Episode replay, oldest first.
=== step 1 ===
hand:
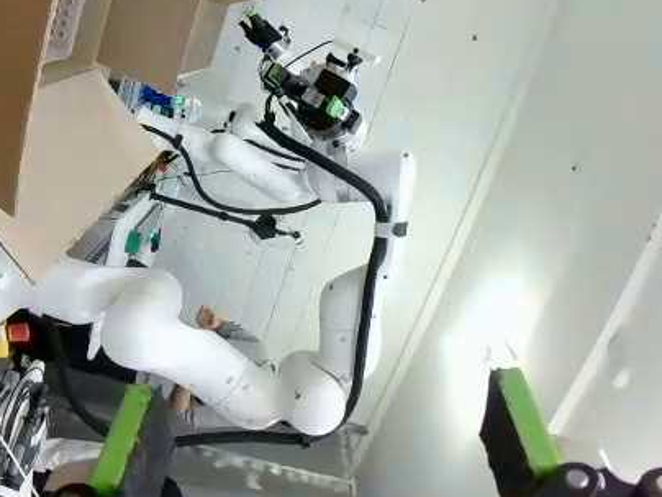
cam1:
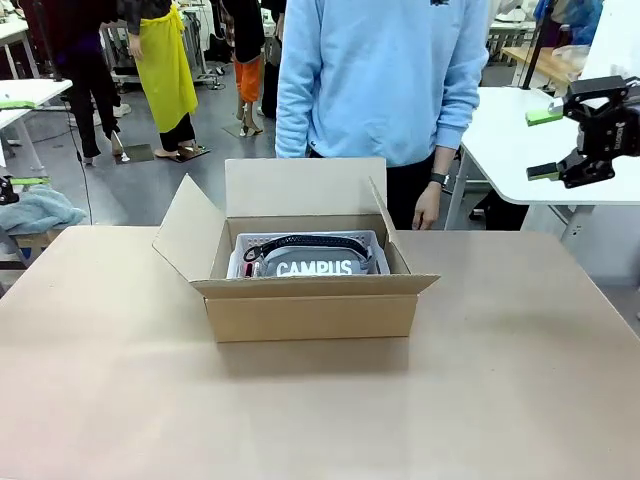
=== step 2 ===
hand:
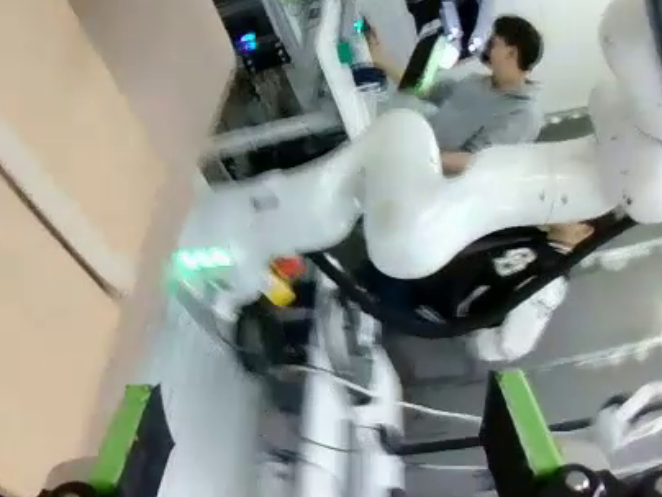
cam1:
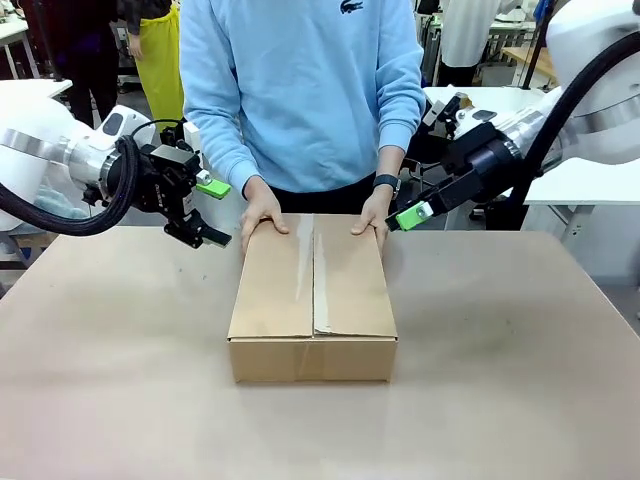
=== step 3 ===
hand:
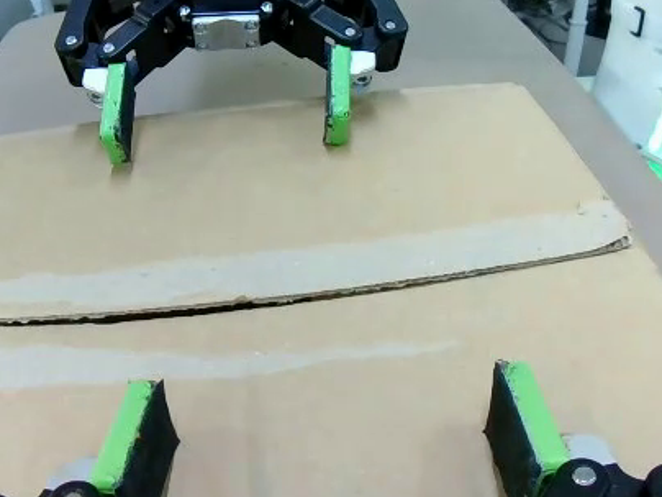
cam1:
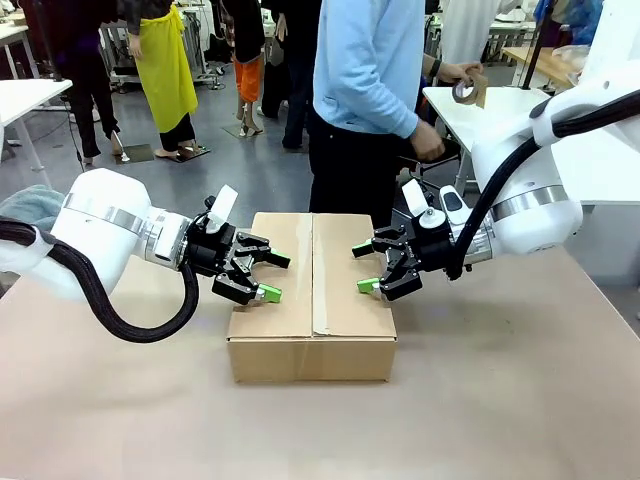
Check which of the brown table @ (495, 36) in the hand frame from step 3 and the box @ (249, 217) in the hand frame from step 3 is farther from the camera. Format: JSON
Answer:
{"result": "brown table"}
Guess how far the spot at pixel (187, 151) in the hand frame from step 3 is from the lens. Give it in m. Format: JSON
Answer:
{"result_m": 0.25}
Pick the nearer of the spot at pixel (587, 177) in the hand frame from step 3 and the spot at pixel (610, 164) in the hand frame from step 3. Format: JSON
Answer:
{"result": "spot at pixel (587, 177) in the hand frame from step 3"}
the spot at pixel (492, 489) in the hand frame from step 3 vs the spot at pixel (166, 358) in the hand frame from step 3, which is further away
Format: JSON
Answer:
{"result": "spot at pixel (166, 358) in the hand frame from step 3"}
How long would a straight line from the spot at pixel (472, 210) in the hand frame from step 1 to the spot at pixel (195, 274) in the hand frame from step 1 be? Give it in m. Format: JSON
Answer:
{"result_m": 1.68}
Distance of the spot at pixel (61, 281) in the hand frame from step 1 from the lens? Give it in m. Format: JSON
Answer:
{"result_m": 0.91}
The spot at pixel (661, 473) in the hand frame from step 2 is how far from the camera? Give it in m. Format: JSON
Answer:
{"result_m": 0.09}
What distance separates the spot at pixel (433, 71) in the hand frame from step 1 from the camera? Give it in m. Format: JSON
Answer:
{"result_m": 3.13}
